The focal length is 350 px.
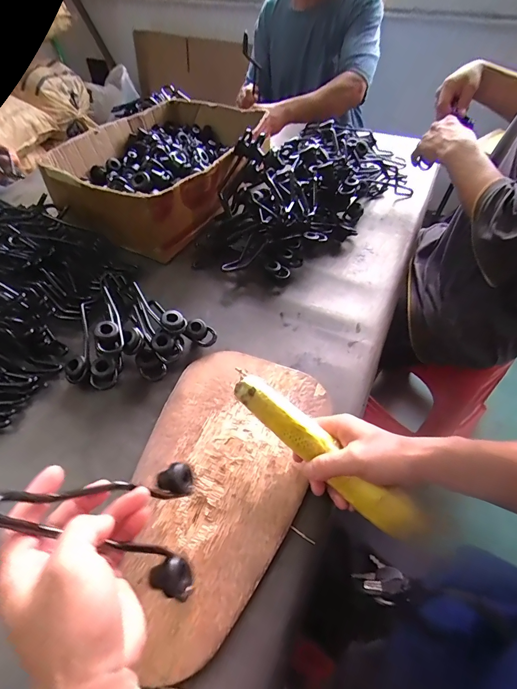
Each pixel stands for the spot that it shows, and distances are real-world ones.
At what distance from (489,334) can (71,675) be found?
818 millimetres

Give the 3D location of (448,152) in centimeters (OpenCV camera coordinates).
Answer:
(36.2, -36.7, 67.5)

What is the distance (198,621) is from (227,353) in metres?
0.314

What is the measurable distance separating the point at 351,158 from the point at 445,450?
611mm

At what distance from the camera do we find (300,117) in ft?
3.156

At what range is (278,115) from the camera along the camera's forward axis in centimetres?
90.7

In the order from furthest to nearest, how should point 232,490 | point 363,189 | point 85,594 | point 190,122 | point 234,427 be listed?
point 190,122 → point 363,189 → point 234,427 → point 232,490 → point 85,594

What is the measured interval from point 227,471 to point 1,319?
386 millimetres

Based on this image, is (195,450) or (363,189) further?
(363,189)

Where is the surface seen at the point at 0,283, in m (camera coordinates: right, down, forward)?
(-0.378, -0.089, 0.518)

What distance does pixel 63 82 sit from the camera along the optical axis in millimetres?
1756

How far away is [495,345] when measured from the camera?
72.9 centimetres

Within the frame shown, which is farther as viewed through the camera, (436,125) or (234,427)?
(436,125)

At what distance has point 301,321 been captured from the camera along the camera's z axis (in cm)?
57.4

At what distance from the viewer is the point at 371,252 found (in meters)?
0.698

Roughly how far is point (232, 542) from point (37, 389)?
34.1cm

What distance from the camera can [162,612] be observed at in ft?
1.081

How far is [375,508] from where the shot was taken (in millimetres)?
355

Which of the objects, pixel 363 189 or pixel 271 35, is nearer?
pixel 363 189

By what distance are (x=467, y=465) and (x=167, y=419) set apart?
0.340m

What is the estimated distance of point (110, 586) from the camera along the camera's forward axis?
0.695ft

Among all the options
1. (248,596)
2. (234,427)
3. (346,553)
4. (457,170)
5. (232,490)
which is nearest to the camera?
(248,596)

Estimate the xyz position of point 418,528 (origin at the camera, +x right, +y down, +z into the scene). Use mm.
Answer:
(155, 179, 344)
